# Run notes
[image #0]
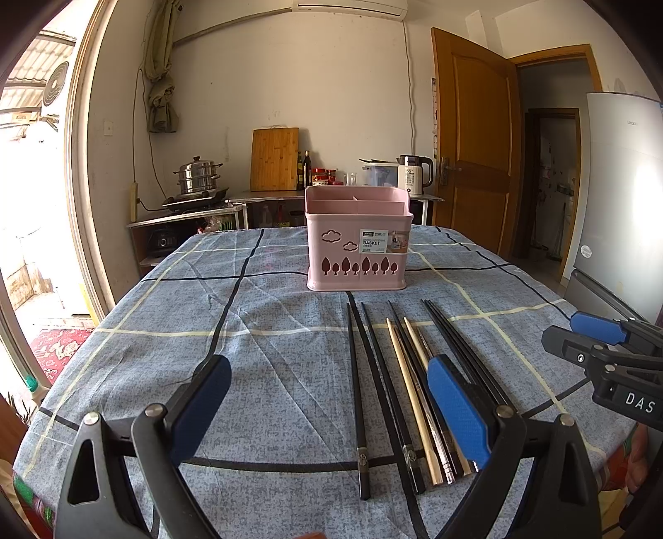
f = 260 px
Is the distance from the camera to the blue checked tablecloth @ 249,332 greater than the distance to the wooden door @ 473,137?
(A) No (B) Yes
(A)
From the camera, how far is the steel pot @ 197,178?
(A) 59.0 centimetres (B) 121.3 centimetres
(B)
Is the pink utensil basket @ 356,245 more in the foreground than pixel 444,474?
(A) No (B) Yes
(A)
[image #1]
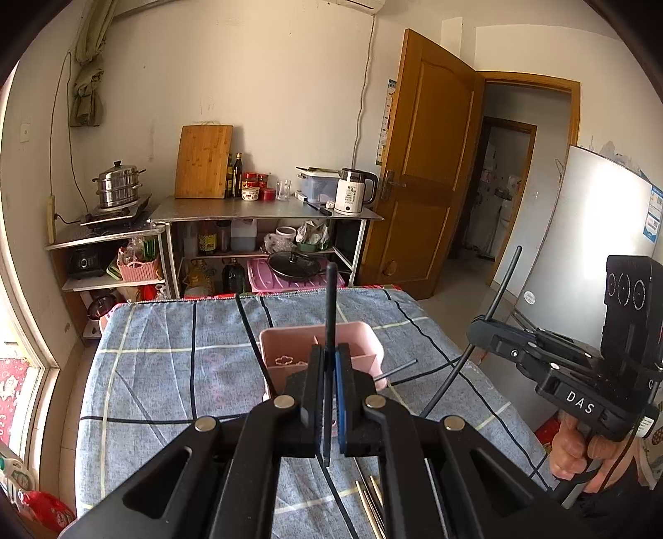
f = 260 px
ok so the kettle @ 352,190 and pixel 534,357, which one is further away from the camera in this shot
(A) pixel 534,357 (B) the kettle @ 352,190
(B)
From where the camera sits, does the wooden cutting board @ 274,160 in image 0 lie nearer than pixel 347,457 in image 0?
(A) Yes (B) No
(B)
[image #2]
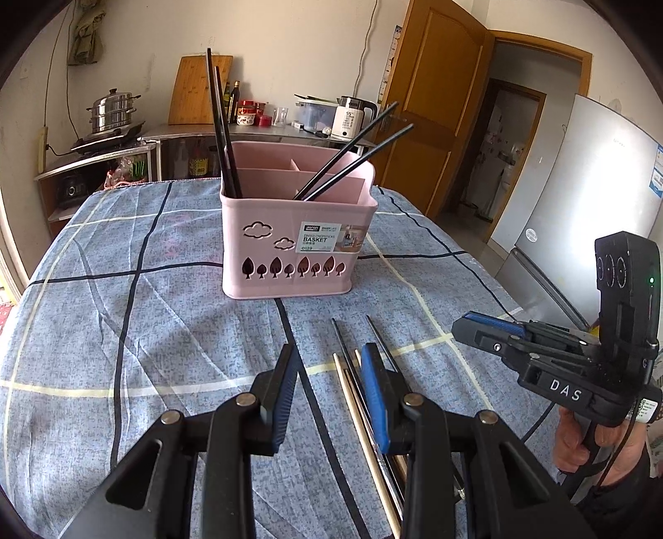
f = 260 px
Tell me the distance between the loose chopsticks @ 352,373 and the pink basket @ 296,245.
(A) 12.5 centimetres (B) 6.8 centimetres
(A)
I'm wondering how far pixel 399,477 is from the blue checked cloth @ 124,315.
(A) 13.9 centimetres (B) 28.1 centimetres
(B)
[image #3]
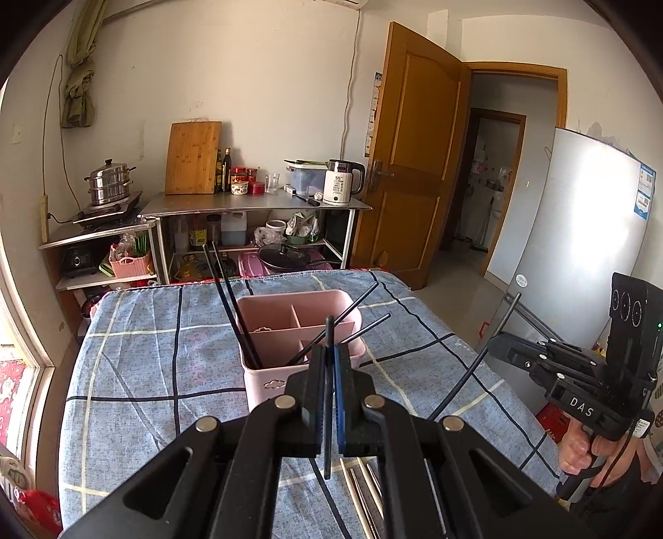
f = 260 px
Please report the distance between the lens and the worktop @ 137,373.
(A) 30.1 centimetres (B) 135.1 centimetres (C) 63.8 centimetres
(A)
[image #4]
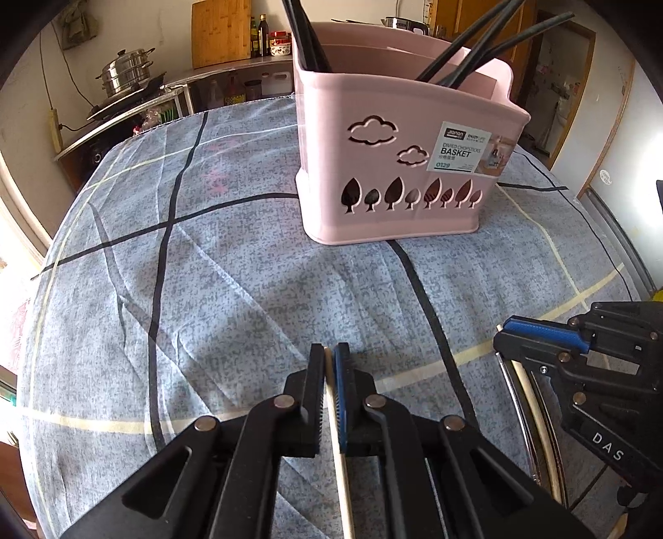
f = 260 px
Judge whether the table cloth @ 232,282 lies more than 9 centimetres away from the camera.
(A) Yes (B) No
(A)
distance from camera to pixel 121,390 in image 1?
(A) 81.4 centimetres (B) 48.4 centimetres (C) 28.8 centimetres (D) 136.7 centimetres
(C)
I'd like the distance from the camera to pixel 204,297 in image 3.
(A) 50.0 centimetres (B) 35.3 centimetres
(A)
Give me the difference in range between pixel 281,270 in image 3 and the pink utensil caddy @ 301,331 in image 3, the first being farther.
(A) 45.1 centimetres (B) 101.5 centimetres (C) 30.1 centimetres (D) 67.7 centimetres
(B)
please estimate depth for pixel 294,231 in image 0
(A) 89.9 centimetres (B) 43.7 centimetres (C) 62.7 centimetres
(C)
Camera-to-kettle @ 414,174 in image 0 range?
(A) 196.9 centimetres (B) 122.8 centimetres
(B)
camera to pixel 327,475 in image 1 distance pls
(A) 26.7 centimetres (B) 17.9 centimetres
(A)
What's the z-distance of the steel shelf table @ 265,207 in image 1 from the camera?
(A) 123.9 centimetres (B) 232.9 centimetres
(A)
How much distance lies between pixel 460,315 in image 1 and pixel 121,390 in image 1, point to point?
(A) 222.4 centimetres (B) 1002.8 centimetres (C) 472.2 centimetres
(A)
